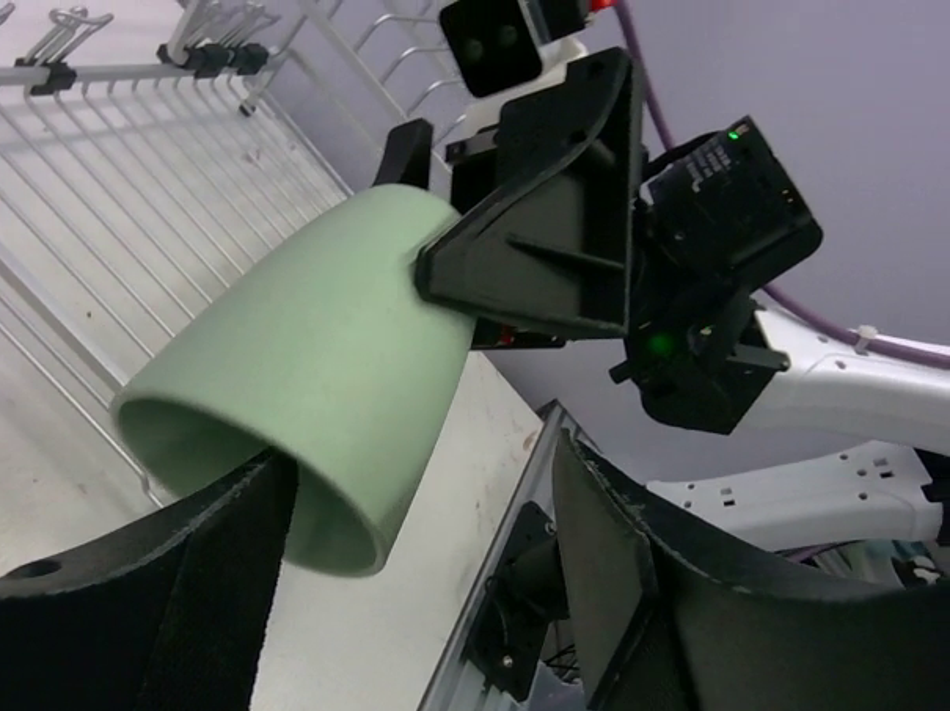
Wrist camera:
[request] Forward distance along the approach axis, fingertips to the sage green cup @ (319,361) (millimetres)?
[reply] 15mm
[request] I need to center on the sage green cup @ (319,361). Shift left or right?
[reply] Left
